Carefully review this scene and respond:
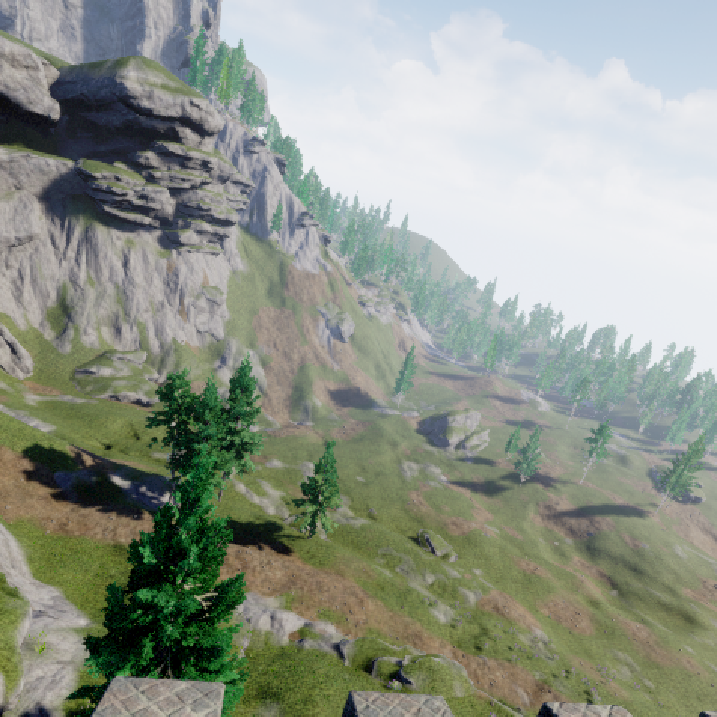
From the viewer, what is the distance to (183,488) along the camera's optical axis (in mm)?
12528

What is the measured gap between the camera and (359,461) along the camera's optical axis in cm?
7234

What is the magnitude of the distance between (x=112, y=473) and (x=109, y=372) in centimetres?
3078

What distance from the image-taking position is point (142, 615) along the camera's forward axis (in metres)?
13.4

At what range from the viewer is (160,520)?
41.1 feet

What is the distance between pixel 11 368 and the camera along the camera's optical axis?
60.1 meters

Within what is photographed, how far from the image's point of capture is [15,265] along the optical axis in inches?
2662

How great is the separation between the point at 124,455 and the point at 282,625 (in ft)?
92.4

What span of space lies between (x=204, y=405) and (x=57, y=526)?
43.4 feet

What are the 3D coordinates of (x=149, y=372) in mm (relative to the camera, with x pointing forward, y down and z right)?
(72245, 2517, -30844)

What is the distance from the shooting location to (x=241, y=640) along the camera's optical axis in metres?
26.7

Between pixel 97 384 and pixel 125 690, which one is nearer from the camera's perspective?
pixel 125 690

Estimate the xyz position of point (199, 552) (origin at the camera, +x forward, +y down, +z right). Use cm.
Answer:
(1264, 523, -424)

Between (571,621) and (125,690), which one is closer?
(125,690)

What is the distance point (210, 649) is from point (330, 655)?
59.4 ft

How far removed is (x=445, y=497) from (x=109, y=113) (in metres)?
73.9

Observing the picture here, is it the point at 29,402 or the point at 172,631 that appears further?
the point at 29,402

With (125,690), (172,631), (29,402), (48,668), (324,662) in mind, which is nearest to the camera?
(125,690)

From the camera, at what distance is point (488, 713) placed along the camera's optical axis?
26245mm

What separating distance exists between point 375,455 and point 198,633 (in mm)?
62359

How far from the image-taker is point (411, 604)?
3970cm

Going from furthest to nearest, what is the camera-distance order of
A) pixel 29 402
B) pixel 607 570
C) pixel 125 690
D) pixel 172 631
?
pixel 607 570 → pixel 29 402 → pixel 172 631 → pixel 125 690

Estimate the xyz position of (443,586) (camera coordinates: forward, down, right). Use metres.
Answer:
(45.89, 22.73, 8.45)
